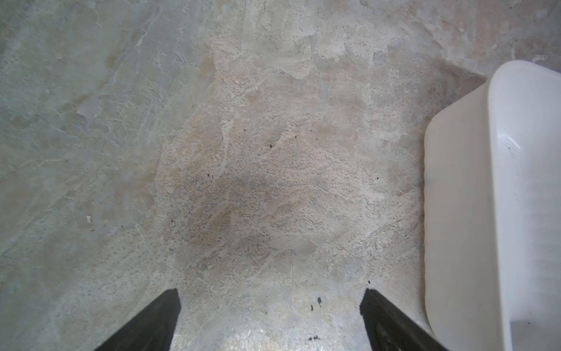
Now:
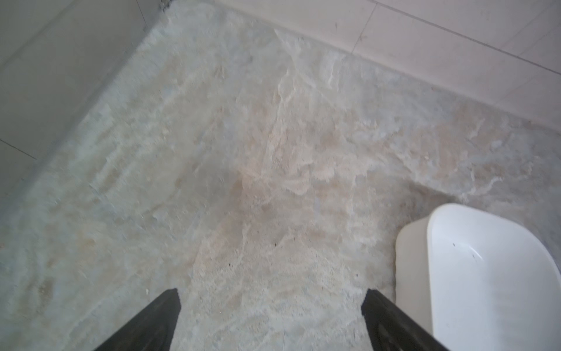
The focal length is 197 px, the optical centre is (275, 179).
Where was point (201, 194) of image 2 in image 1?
[151, 79]
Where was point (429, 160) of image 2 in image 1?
[464, 33]
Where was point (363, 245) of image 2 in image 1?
[384, 141]
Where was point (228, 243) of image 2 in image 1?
[204, 147]
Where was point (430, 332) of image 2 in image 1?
[484, 225]
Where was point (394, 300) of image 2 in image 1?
[421, 204]
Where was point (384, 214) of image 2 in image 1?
[409, 103]
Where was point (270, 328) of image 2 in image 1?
[272, 248]
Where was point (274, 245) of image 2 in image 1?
[269, 146]
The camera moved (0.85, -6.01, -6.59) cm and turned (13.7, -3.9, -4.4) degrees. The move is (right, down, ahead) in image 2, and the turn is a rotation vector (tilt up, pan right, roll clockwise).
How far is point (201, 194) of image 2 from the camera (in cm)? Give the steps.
In image 1: (151, 79)
Lens distortion: small, but non-square pixels can throw off triangulation
Depth ~ 24.7 cm
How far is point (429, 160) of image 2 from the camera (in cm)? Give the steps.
In image 1: (464, 33)
Lens distortion: small, but non-square pixels can throw off triangulation
Depth ~ 32.2 cm
